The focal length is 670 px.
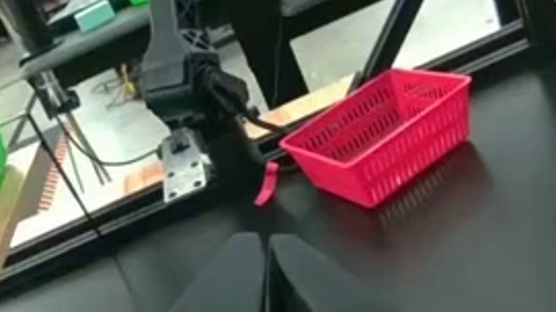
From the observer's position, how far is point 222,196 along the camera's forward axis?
714 millimetres

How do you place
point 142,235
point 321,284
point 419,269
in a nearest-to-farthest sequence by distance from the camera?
point 321,284
point 419,269
point 142,235

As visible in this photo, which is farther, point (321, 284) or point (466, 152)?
point (466, 152)

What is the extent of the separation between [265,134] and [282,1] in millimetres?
397

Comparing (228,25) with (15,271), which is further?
(228,25)

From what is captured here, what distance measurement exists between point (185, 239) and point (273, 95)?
0.502 m

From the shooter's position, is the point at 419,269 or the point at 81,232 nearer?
the point at 419,269

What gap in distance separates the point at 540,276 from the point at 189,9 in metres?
0.413

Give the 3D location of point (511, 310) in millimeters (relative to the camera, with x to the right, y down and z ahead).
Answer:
(148, 99, 446)

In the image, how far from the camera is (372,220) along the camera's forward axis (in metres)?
0.581

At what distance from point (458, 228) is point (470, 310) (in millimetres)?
91

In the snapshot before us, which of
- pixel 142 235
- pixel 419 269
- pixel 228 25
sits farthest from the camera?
pixel 228 25

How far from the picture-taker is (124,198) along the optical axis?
2.544 ft

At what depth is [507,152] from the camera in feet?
1.950

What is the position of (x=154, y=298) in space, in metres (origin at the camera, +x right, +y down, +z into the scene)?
(-0.113, 0.129, 0.596)

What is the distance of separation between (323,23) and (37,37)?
1.550 feet

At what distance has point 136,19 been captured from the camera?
104.4 cm

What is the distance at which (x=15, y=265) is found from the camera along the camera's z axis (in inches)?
28.55

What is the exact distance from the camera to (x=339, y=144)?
673 millimetres

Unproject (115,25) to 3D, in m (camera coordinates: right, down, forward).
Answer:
(-0.264, -0.212, 1.054)

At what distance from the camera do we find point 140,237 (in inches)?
27.74

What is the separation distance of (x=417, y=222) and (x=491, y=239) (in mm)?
65

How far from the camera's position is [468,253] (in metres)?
0.504
